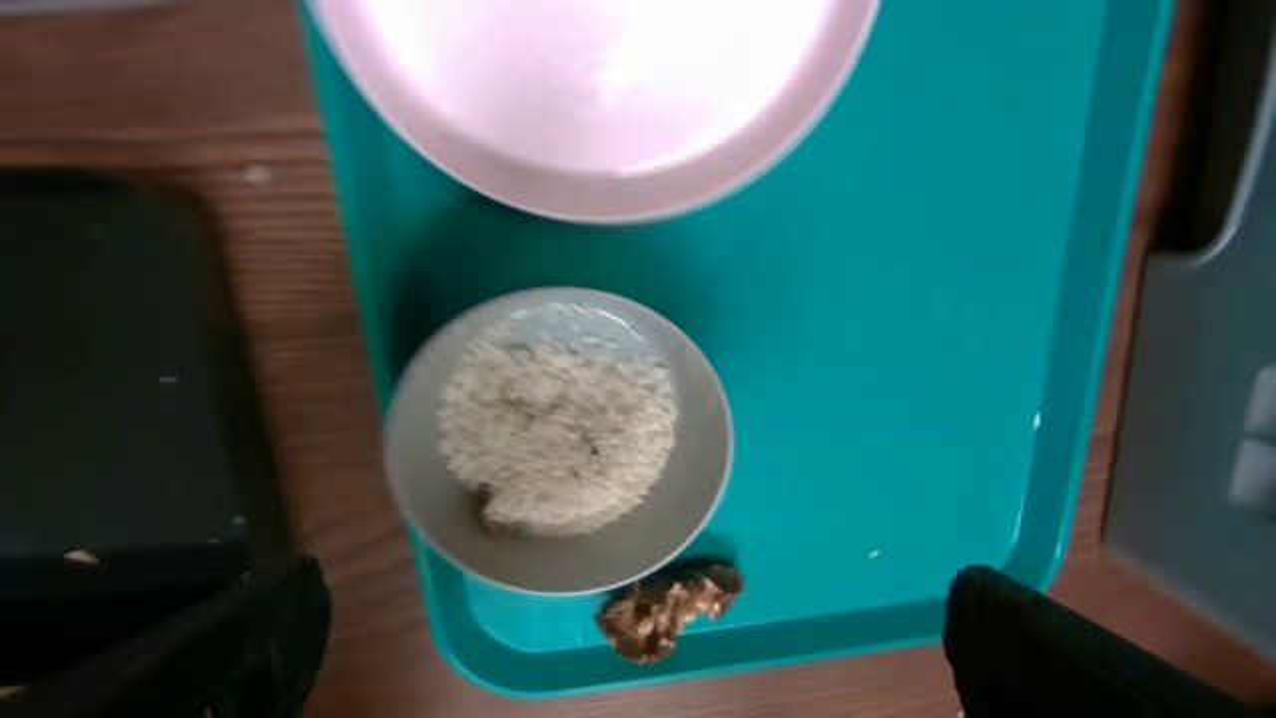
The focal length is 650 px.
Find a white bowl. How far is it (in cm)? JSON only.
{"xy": [595, 561], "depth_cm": 26.1}
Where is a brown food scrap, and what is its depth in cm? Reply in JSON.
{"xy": [644, 619], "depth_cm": 28.9}
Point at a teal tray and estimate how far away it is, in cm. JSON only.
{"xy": [888, 290], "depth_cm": 27.5}
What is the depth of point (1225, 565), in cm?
28.5
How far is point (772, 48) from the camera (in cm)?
23.4
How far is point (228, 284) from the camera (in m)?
0.245
